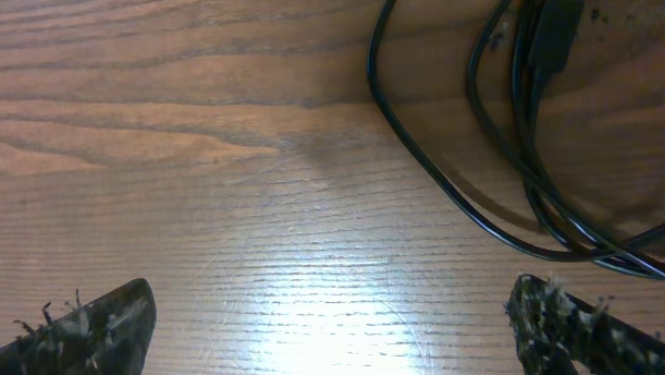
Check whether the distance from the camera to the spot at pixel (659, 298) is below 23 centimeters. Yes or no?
yes

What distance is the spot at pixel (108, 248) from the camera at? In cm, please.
19.6

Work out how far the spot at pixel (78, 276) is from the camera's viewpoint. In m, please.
0.201

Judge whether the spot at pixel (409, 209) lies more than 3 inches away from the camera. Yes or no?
yes

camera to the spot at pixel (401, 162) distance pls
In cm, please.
16.4

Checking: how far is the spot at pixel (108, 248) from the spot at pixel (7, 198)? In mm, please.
74

